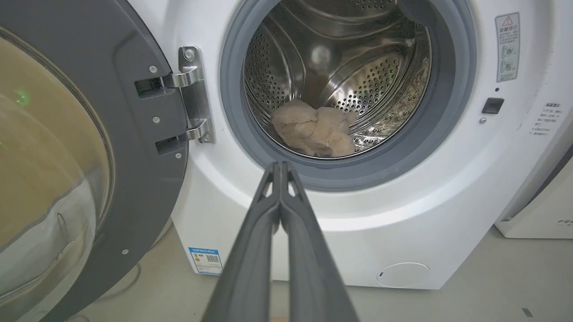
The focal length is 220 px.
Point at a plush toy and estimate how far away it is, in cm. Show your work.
Location: (311, 129)
Edges: (271, 120), (350, 138)
Size in pixels = √((350 - 271)² + (138 - 120)²) = 81 px
Real size ≈ 20.3 cm
Depth = focal length · real size / size in pixels = 220 · 20.3 / 81 = 55.1 cm
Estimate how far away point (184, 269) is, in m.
0.595
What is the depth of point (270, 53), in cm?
60.1
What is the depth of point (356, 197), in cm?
39.8
